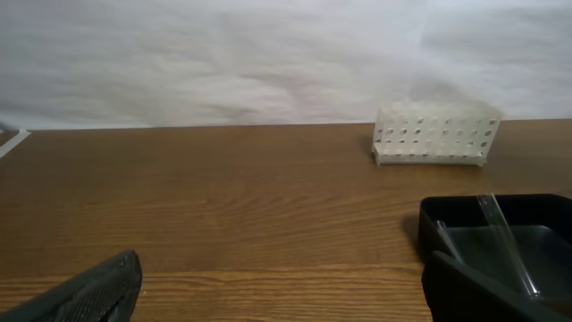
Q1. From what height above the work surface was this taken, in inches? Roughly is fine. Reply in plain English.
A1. It's 10 inches up.

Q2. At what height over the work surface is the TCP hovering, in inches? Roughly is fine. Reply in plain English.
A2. I'd estimate 7 inches.

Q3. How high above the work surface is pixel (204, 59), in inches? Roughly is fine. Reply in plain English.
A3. Its height is 6 inches.

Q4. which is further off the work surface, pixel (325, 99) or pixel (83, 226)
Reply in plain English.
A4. Pixel (325, 99) is higher.

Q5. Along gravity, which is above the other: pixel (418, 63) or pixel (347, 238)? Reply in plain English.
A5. Pixel (418, 63) is higher.

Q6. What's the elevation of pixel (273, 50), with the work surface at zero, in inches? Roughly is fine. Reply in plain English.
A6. It's 6 inches up.

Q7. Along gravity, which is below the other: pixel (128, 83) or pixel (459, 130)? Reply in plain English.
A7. It's pixel (459, 130).

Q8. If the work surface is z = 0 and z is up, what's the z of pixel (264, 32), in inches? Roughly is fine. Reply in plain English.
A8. Its height is 7 inches.

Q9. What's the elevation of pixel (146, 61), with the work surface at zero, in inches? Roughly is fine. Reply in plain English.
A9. Its height is 6 inches.

